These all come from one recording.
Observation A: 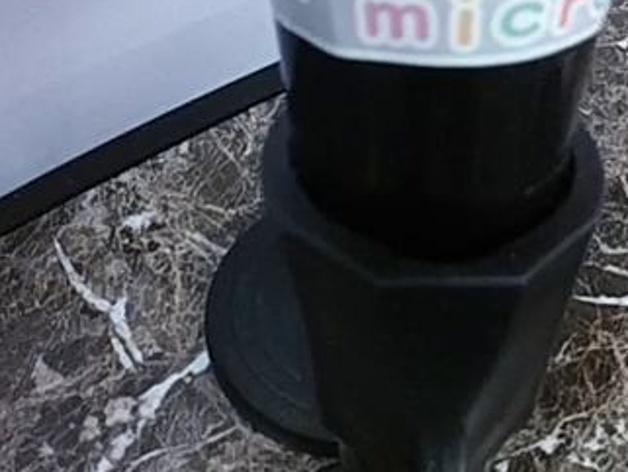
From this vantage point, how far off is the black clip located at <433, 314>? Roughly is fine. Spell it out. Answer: sixty-five millimetres
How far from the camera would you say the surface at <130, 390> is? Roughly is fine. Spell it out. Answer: two hundred fifty-five millimetres
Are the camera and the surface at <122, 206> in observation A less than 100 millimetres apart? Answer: no
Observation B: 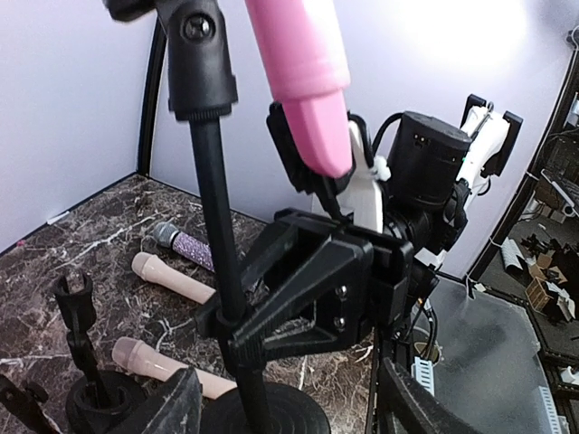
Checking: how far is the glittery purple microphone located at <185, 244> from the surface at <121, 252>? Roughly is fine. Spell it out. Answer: one hundred thirty-three millimetres
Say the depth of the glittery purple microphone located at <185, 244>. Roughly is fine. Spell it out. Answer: five hundred seventy-two millimetres
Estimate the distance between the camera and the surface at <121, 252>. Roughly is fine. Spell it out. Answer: five hundred fifty millimetres
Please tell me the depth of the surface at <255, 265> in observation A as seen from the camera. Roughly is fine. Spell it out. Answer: two hundred sixty-six millimetres
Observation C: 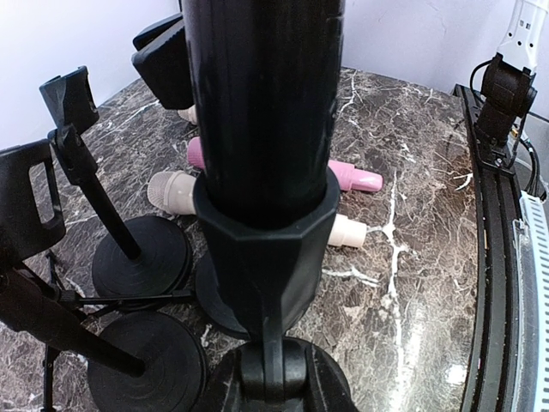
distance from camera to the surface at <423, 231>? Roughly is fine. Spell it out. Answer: two hundred ninety-four millimetres
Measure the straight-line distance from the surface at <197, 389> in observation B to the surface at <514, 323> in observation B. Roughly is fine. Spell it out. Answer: nine hundred twenty-three millimetres
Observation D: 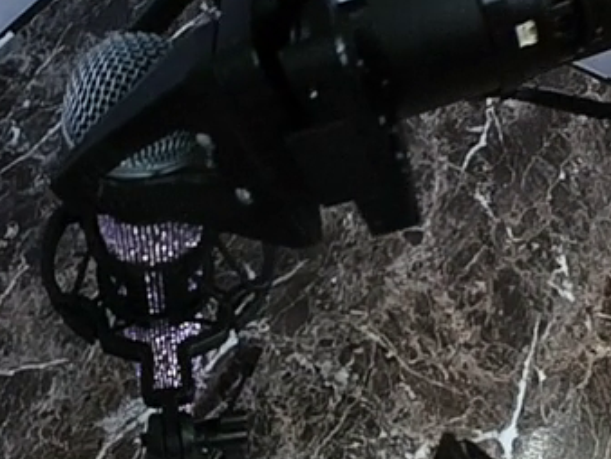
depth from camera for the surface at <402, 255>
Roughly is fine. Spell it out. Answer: four hundred ninety-seven millimetres
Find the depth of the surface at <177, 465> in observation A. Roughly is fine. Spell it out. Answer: two hundred forty-one millimetres
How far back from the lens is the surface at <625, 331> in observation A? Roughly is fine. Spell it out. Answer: two hundred sixty-nine millimetres
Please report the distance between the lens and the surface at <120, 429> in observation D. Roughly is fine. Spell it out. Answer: four hundred two millimetres
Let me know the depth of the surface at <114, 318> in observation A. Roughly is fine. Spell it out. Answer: two hundred seventy millimetres
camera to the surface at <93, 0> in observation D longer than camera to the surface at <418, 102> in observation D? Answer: yes
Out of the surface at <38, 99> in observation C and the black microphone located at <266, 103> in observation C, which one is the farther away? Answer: the surface at <38, 99> in observation C
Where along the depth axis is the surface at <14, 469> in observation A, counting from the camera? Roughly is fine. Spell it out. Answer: two hundred thirty-six millimetres
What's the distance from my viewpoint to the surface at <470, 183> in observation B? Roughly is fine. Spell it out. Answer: two hundred ninety-eight millimetres
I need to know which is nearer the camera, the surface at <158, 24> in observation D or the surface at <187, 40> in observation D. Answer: the surface at <187, 40> in observation D
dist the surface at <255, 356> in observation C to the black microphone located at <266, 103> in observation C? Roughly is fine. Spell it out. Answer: sixty-five millimetres
